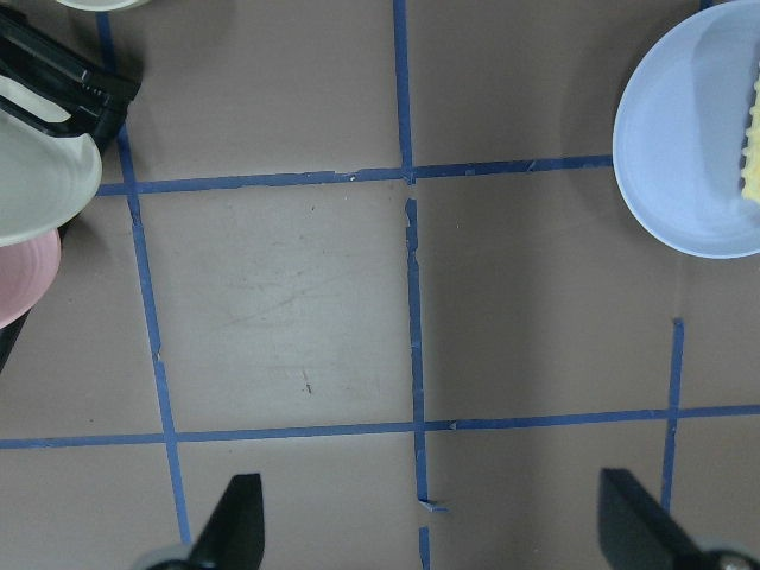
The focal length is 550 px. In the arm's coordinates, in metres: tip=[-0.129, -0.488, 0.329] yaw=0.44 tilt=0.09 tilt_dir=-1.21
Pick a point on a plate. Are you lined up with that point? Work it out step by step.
Plate: at (682, 121)
Going straight down, the gripper lands at: (401, 276)
Error right in the image ≈ 0.235 m
Error up in the image ≈ 0.126 m
Image right, in the arm's axes = (cos(yaw), sin(yaw)) = (cos(0.44), sin(0.44)) = (0.905, 0.426)
Image up, in the arm's axes = (-sin(yaw), cos(yaw)) = (-0.426, 0.905)
Move = error right × image right + error up × image up = 0.235 × (0.905, 0.426) + 0.126 × (-0.426, 0.905) = (0.159, 0.214) m
Target = tip + move = (-0.129, -0.488) + (0.159, 0.214) = (0.030, -0.274) m
Distance to move = √(0.159² + 0.214²) = 0.267 m
Lined up (within 0.02 m)? 0.267 ≥ 0.02, so no
